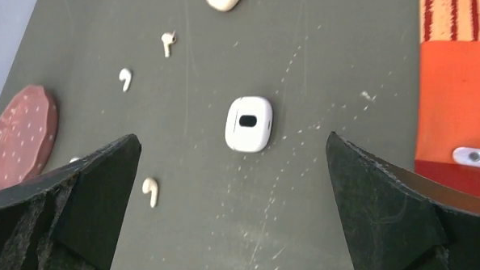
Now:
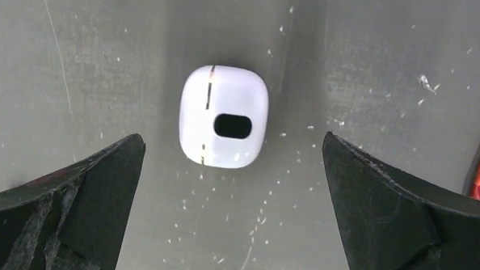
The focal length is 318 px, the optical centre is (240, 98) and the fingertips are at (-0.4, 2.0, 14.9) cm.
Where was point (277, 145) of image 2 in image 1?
[281, 145]
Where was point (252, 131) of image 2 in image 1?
[257, 123]
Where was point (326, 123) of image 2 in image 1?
[308, 128]
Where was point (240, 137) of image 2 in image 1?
[250, 127]
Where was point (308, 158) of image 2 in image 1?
[299, 152]
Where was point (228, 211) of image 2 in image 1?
[251, 193]
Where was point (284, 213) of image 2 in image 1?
[286, 194]
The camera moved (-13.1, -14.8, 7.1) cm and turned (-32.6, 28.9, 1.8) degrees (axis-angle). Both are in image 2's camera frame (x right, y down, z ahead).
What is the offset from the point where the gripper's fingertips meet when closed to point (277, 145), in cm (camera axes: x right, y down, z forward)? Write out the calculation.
Same point in image 1: (281, 145)
Lens distortion: small
With the camera's turn undone = (281, 145) rotated by (32.6, -28.9, -1.8) degrees = (104, -52)
Disparity in y = -52 - 145 = -197 px
Pixels from centre = -52 - 98 = -150 px
Depth = (focal length * move down - pixels from centre * move ahead) / disparity = (318 * (-14.8) - (-150) * 7.1) / (-197) = (-4706.4 - (-1065)) / (-197) = -3641.4 / (-197) = 18.5 cm
Right of the camera = (x - centre x) * depth / focal length = (277 - 240) * 18.5 / 318 = 2.2 cm
Down from the camera = (y - centre y) * depth / focal length = (145 - 98) * 18.5 / 318 = 2.7 cm
Offset = (right, down, depth) - fingertips = (2.2, 2.7, 18.5) - (-0.4, 2.0, 14.9) = (2.6, 0.7, 3.6) cm
Is that point where the fingertips would close? no
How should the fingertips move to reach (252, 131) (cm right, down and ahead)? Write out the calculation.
Same point in image 1: (257, 123)
Lens distortion: small
With the camera's turn undone = (257, 123) rotated by (32.6, -28.9, -1.8) degrees = (68, -83)
Disparity in y = -83 - 131 = -214 px
Pixels from centre = -83 - 98 = -181 px
Depth = (focal length * move down - pixels from centre * move ahead) / disparity = (318 * (-14.8) - (-181) * 7.1) / (-214) = (-4706.4 - (-1285.1)) / (-214) = -3421.3 / (-214) = 16.0 cm
Right of the camera = (x - centre x) * depth / focal length = (252 - 240) * 16.0 / 318 = 0.6 cm
Down from the camera = (y - centre y) * depth / focal length = (131 - 98) * 16.0 / 318 = 1.7 cm
Offset = (right, down, depth) - fingertips = (0.6, 1.7, 16.0) - (-0.4, 2.0, 14.9) = (1.0, -0.3, 1.1) cm
Is that point where the fingertips would close? maybe
